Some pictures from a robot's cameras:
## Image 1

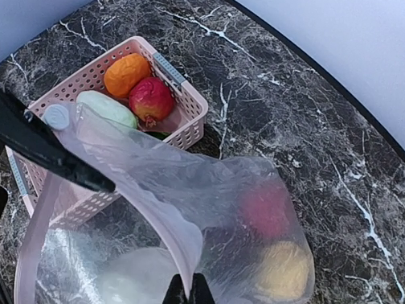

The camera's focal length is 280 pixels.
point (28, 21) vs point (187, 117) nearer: point (187, 117)
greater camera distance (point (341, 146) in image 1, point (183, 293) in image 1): point (341, 146) in image 1
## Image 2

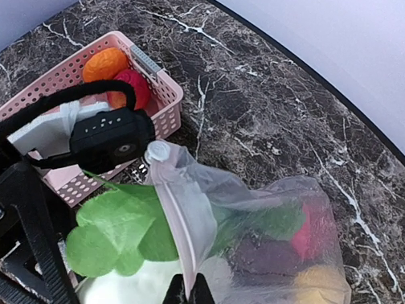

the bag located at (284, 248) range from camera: 31 centimetres
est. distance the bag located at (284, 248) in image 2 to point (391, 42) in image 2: 34 centimetres
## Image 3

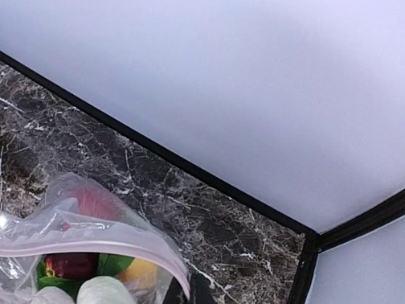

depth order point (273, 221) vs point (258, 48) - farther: point (273, 221)
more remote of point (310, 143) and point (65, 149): point (65, 149)
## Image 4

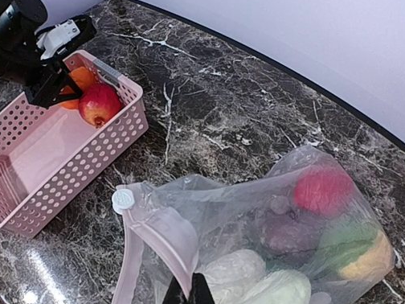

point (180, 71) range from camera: 51 centimetres
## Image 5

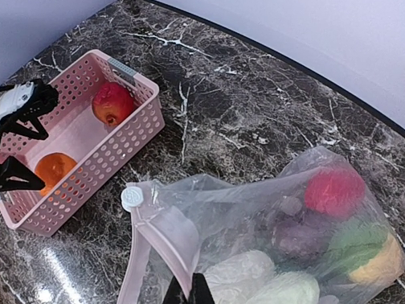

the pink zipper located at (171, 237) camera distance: 10 centimetres
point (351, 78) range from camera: 43 centimetres
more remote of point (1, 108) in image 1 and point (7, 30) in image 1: point (7, 30) in image 1
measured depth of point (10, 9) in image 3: 45 centimetres
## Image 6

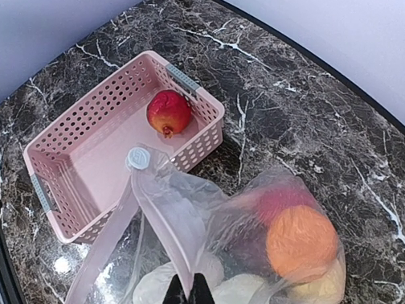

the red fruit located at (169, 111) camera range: 42 centimetres
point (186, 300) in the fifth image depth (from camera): 8 centimetres
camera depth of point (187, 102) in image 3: 46 centimetres
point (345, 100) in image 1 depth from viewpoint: 46 centimetres
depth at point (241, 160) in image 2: 42 centimetres
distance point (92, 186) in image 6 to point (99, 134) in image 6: 11 centimetres
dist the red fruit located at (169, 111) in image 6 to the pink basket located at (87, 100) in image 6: 15 centimetres
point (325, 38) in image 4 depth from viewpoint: 41 centimetres
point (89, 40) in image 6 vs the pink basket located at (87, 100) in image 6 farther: point (89, 40) in image 6
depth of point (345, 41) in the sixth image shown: 43 centimetres
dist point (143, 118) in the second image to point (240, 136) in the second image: 28 centimetres
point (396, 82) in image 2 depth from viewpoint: 36 centimetres
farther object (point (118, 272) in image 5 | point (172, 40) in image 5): point (172, 40) in image 5
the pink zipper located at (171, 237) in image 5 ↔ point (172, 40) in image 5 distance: 55 centimetres
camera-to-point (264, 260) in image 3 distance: 48 centimetres
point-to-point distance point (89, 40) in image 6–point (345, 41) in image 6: 62 centimetres
